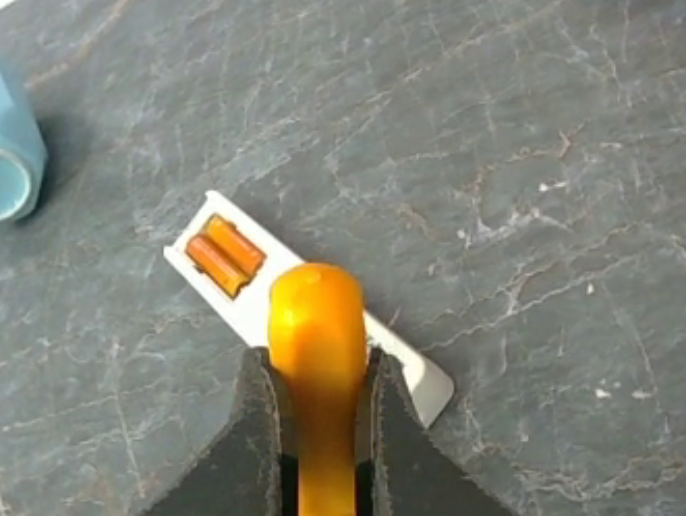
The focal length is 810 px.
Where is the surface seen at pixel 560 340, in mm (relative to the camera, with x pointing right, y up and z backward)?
(64, -24, -236)

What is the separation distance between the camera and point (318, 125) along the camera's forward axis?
1.155 ft

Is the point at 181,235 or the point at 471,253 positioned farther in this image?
the point at 181,235

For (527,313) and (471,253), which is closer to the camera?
(527,313)

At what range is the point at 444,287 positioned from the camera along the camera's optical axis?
270mm

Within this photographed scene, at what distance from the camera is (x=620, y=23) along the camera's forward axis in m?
0.278

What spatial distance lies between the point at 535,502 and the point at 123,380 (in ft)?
0.652

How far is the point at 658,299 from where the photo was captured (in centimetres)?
22.4

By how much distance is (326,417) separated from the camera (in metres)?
0.132

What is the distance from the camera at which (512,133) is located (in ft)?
0.933

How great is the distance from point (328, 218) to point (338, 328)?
0.197m

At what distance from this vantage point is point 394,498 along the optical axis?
0.088 meters

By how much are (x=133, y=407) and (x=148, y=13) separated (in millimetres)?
276

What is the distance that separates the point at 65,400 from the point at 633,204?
26.2 centimetres

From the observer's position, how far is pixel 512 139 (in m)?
0.283

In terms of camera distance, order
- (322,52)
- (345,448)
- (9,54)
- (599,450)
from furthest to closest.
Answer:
(9,54)
(322,52)
(599,450)
(345,448)

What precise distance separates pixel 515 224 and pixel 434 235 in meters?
0.031

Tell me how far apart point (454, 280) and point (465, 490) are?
0.181m

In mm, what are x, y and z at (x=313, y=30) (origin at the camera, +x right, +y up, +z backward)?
(-14, 108, -388)

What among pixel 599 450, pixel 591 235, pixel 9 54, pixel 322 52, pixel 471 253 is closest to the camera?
pixel 599 450

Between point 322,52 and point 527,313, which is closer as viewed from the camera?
point 527,313

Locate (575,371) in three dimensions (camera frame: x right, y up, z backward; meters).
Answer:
(0.066, -0.032, -0.229)

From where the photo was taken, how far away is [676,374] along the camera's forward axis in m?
0.212
